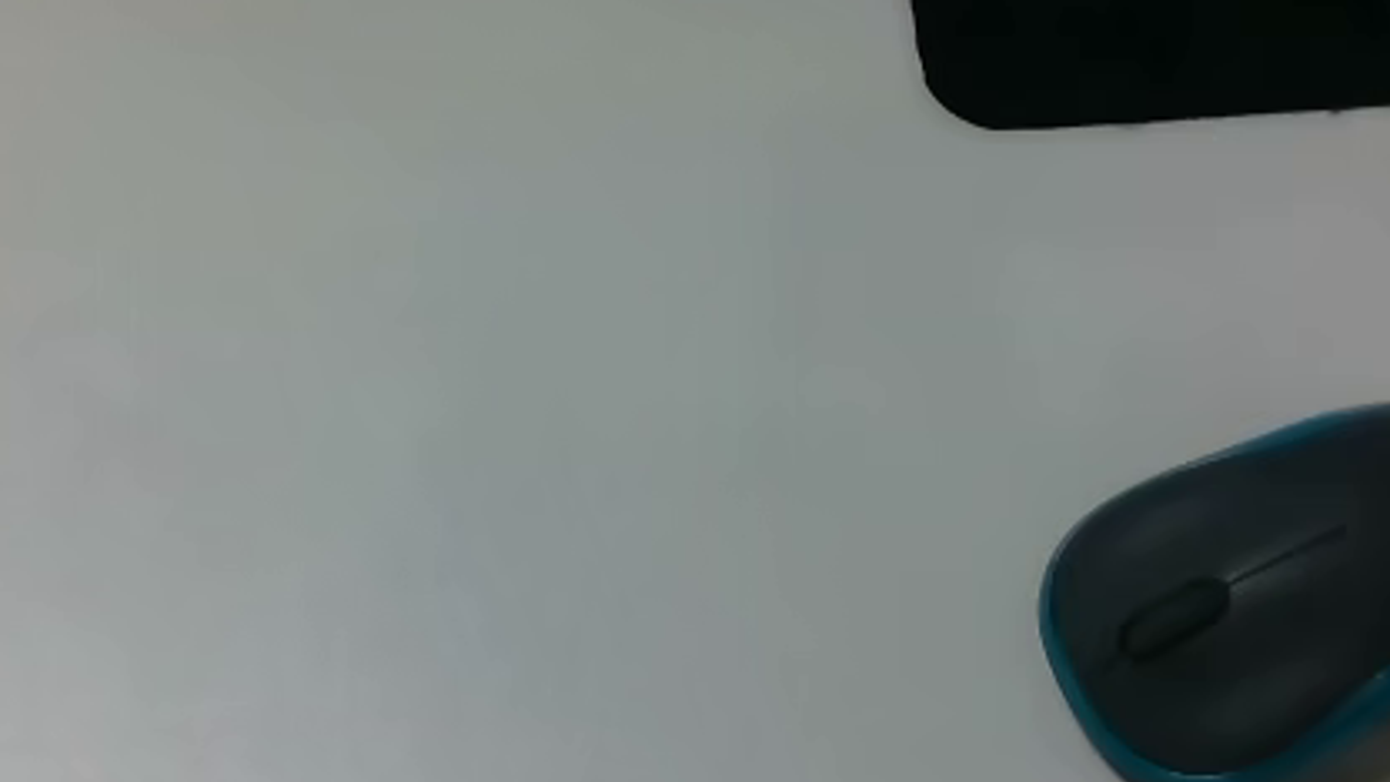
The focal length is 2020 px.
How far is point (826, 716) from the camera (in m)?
0.375
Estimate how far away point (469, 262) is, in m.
0.431
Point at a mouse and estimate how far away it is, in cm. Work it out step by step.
Position in the image: (1338, 569)
Endpoints: (1235, 448), (1376, 729)
Apparent size = √((1376 − 1235)² + (729 − 448)²) = 314 px
Real size ≈ 5.5 cm
Distance from the camera = focal length × real size ÷ apparent size = 2020 × 5.5 ÷ 314 = 35.4 cm
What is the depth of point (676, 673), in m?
0.381
